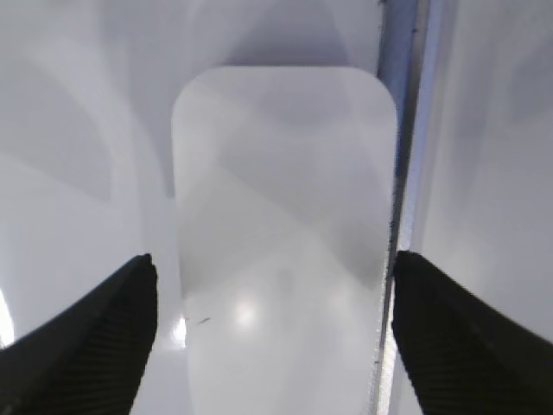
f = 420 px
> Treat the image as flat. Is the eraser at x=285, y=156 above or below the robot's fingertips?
above
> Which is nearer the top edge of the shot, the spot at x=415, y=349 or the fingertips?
the fingertips
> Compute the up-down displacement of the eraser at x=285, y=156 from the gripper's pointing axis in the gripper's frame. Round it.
4 cm up
